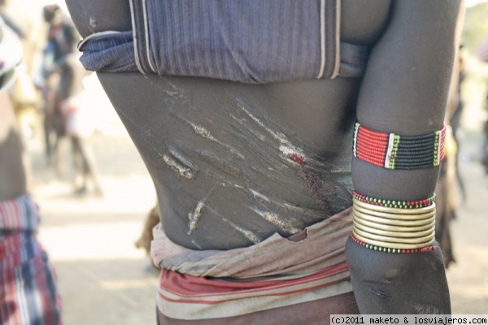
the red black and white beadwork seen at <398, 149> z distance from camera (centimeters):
77.6
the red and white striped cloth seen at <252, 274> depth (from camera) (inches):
35.3
